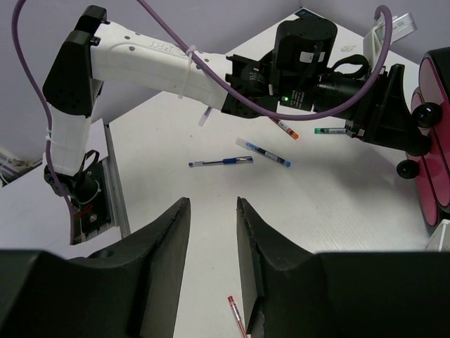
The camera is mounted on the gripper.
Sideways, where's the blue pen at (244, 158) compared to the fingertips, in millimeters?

Right 44 millimeters.

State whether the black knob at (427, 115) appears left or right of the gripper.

Right.

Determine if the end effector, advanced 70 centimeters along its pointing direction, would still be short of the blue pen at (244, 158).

No.

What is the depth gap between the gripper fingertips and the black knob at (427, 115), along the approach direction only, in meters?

0.17 meters.

